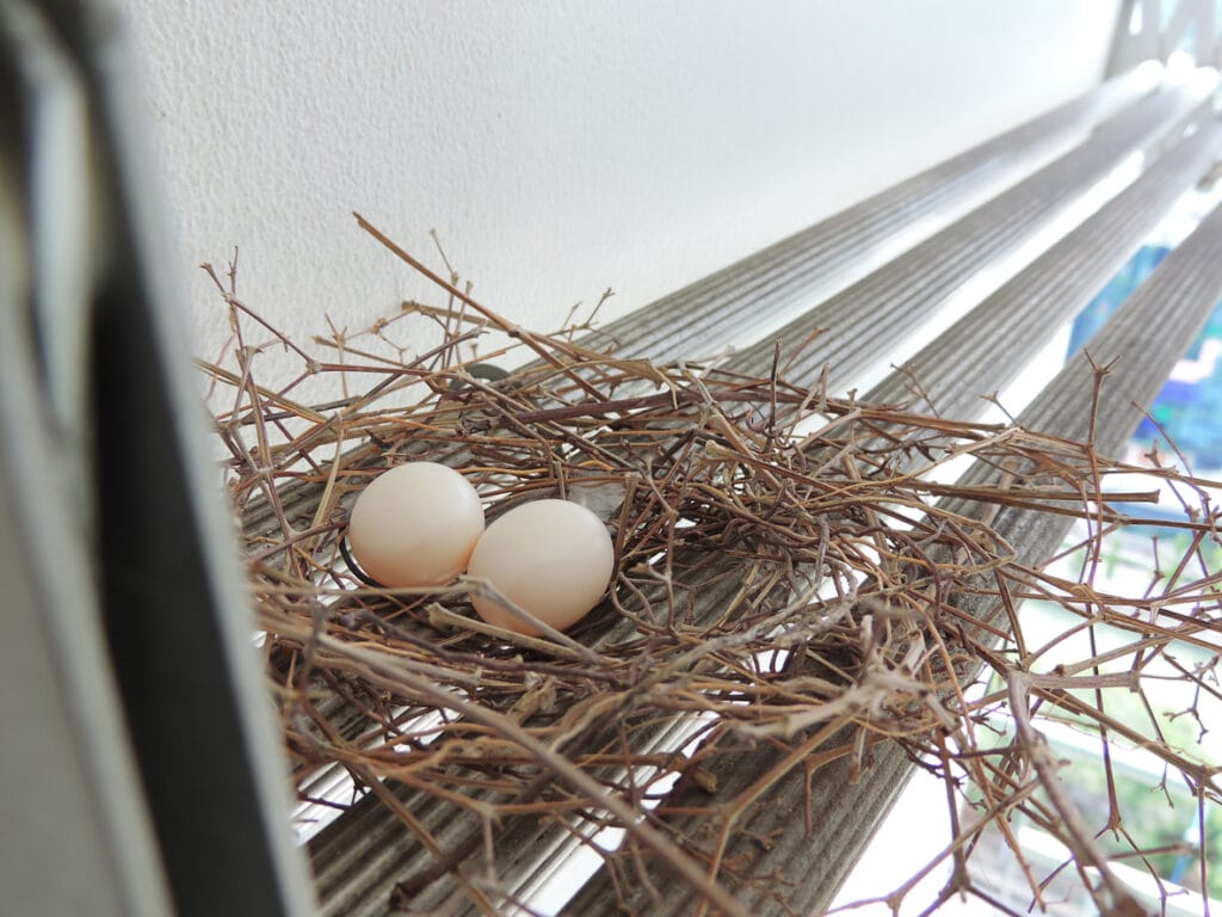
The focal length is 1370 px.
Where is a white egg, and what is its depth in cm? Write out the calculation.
Pixel: (543, 564)
Edge pixels: (471, 597), (609, 535)
Span in pixels = sqrt((609 - 471)^2 + (597 - 535)^2) = 151 px
True span: about 2.7 cm
Distance from the camera = focal length * true span / span in pixels = 1370 * 2.7 / 151 = 24.5 cm
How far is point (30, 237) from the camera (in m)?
0.124
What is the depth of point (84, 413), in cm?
12.7
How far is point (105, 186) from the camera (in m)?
0.125
